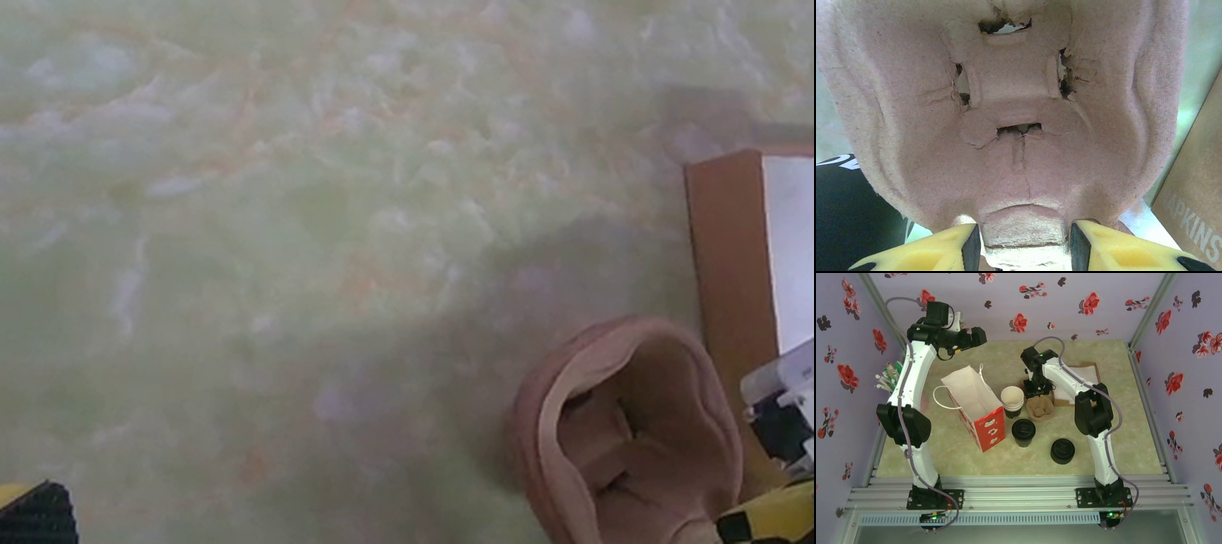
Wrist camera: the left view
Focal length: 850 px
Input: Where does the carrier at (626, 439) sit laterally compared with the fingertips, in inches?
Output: 2.8 inches to the right.
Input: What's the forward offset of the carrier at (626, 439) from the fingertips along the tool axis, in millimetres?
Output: About 251 millimetres.
